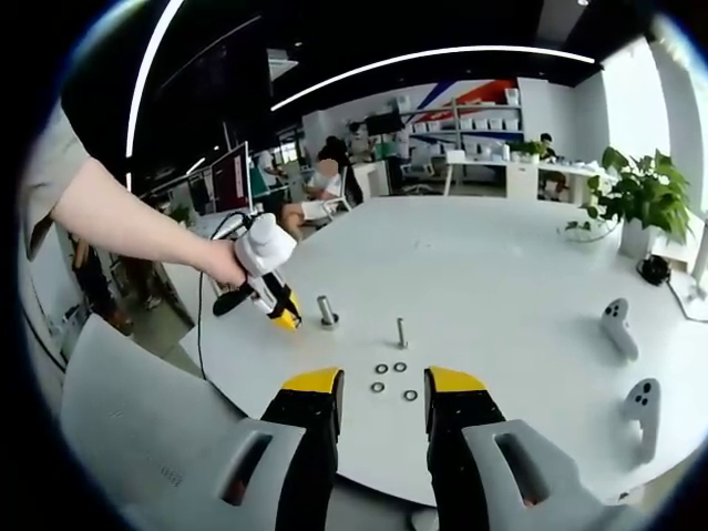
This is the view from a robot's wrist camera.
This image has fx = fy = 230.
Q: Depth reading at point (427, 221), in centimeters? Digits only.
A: 80
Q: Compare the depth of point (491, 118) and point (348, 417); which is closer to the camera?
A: point (348, 417)
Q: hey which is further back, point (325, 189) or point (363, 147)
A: point (363, 147)
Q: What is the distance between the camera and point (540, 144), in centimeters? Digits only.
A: 206
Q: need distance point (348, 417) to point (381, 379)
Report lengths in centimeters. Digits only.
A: 7
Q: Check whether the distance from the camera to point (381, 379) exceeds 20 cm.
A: Yep
